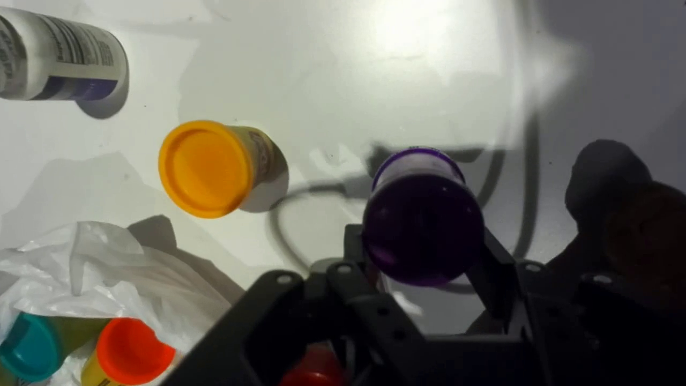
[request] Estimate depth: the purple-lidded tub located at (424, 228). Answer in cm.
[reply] Maybe 14.4 centimetres.
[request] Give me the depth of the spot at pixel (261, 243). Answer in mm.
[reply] 271 millimetres from the camera.
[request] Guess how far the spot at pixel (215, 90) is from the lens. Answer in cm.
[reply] 25.0 centimetres.
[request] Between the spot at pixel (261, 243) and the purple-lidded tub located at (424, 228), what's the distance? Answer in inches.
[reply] Around 6.1 inches, point to point.
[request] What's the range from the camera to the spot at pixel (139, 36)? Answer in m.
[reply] Looks like 0.252 metres.
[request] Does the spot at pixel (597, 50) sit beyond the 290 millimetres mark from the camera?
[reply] no
